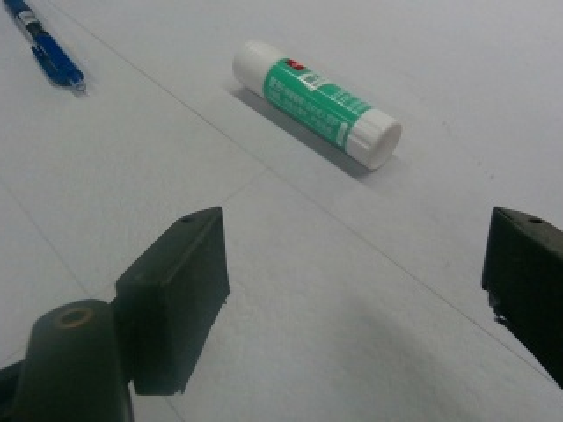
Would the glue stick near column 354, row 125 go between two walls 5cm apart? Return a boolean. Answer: True
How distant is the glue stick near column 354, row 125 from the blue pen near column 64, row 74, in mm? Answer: approx 171mm
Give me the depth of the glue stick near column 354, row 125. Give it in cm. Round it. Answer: The glue stick near column 354, row 125 sits about 17cm away.
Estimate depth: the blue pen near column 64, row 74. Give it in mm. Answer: That's 216mm.
